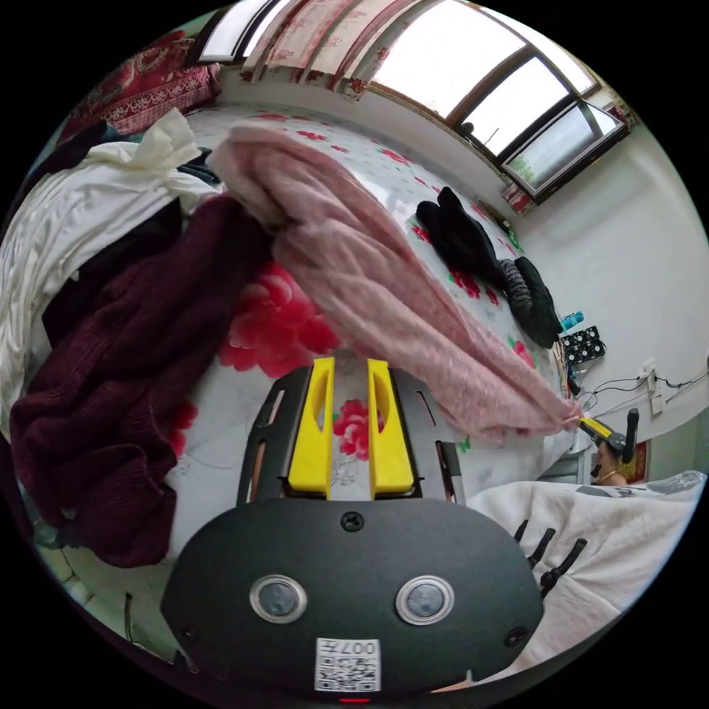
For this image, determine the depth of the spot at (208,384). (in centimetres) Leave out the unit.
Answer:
20.5
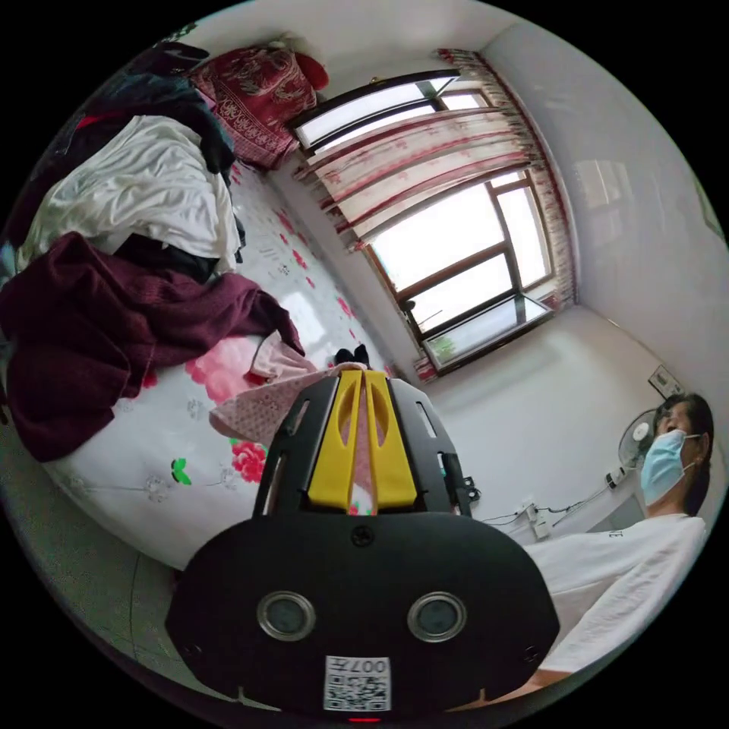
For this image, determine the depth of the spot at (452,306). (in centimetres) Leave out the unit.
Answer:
228.8
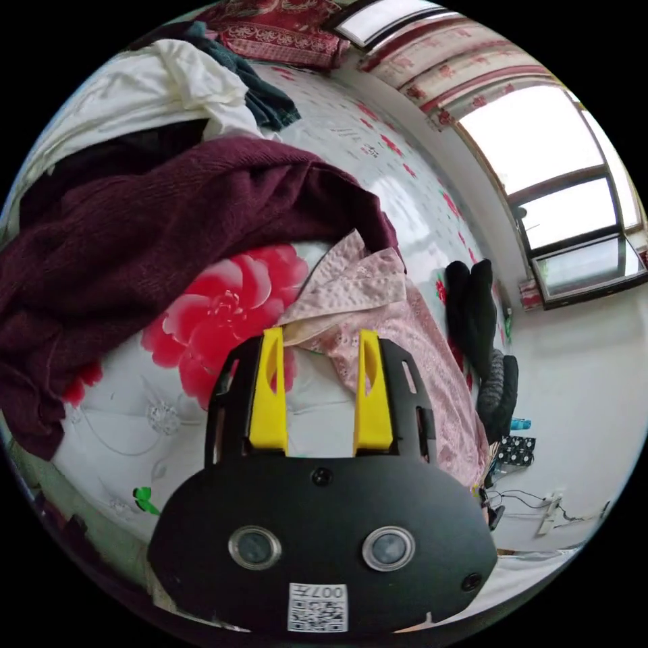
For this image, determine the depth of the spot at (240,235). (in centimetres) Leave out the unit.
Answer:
16.6
